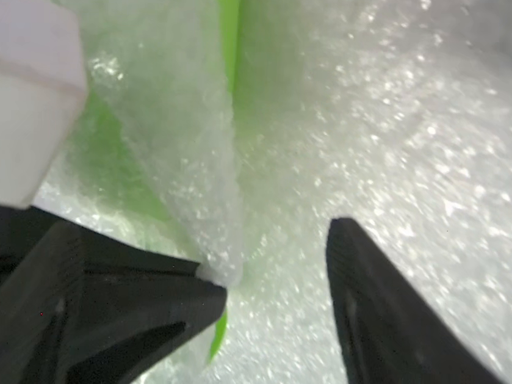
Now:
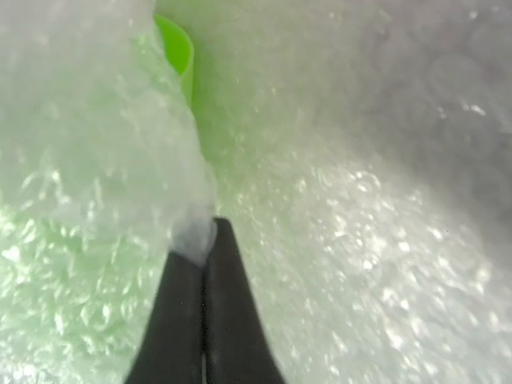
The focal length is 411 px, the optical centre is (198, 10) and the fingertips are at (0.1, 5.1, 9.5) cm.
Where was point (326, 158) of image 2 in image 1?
[360, 42]
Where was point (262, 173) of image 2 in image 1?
[306, 72]
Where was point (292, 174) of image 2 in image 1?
[332, 64]
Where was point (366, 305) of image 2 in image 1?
[397, 157]
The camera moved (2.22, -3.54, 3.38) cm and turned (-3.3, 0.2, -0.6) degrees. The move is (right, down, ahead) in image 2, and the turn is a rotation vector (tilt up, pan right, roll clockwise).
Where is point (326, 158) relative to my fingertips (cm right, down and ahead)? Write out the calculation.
In image 1: (360, 42)
Lens distortion: small
With the camera's turn undone = (360, 42) rotated by (3.3, -0.2, 0.6) degrees = (358, 20)
Parallax in y = 20 - 158 = -138 px
Pixels from centre = 20 - 10 = 10 px
Depth = (focal length × move down - pixels from centre × move ahead) / parallax = (411 × (-3.54) - 10 × 3.38) / (-138) = (-1454.94 - 33.8) / (-138) = -1488.74 / (-138) = 10.8 cm
Right of the camera ≈ 3.3 cm
Down from the camera ≈ 3.6 cm
From the fingertips = (right, down, depth) - fingertips = (3.3, 3.6, 10.8) - (0.1, 5.1, 9.5) = (3.2, -1.5, 1.3) cm
Would closing now pinch that exact spot? no
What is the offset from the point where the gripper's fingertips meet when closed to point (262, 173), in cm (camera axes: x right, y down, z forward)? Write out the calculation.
In image 1: (306, 72)
Lens distortion: small
With the camera's turn undone = (306, 72) rotated by (3.3, -0.2, 0.6) degrees = (303, 49)
Parallax in y = 49 - 173 = -124 px
Pixels from centre = 49 - 10 = 39 px
Depth = (focal length × move down - pixels from centre × move ahead) / parallax = (411 × (-3.54) - 39 × 3.38) / (-124) = (-1454.94 - 131.82) / (-124) = -1586.76 / (-124) = 12.8 cm
Right of the camera ≈ 2.0 cm
Down from the camera ≈ 4.7 cm
From the fingertips = (right, down, depth) - fingertips = (2.0, 4.7, 12.8) - (0.1, 5.1, 9.5) = (1.9, -0.4, 3.3) cm
Would closing now pinch that exact spot? no
